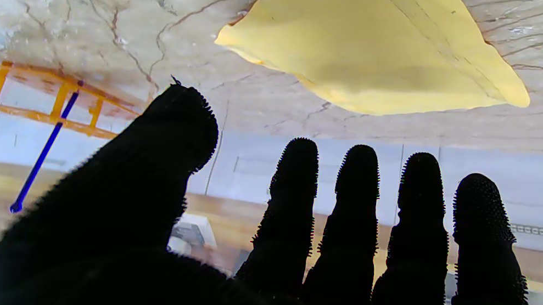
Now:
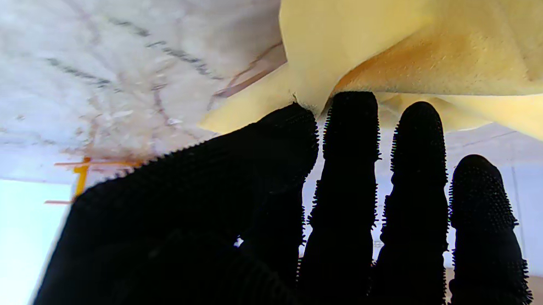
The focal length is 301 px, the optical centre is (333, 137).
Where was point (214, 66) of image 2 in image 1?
[172, 3]
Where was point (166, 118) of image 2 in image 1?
[115, 37]
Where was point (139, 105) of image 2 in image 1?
[95, 19]
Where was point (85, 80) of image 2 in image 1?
out of view
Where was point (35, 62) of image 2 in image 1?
out of view
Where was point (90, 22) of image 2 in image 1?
out of view
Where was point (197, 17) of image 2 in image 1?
out of view
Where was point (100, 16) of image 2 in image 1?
out of view
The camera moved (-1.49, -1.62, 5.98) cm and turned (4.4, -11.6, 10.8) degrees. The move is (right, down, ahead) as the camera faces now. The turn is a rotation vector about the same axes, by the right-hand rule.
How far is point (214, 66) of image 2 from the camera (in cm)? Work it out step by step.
In image 1: (172, 3)
Lens distortion: small
Without the rotation = (172, 3) rotated by (-4.4, 11.6, -10.8) degrees = (229, 63)
Shift in x = 229 − 214 = 15 px
Pixels from centre = 229 − 333 = -104 px
Depth = (focal length × move right − pixels from centre × move ahead) ÷ shift = (301 × (-1.49) − (-104) × 5.98) ÷ 15 = (-448.49 − (-621.92)) ÷ 15 = 173.43 ÷ 15 = 11.6 cm
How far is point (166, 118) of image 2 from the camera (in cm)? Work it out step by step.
In image 1: (115, 37)
Lens distortion: small
Without the rotation = (115, 37) rotated by (-4.4, 11.6, -10.8) degrees = (189, 103)
Shift in x = 189 − 166 = 23 px
Pixels from centre = 189 − 333 = -144 px
Depth = (focal length × move right − pixels from centre × move ahead) ÷ shift = (301 × (-1.49) − (-144) × 5.98) ÷ 23 = (-448.49 − (-861.12)) ÷ 23 = 412.63 ÷ 23 = 17.9 cm
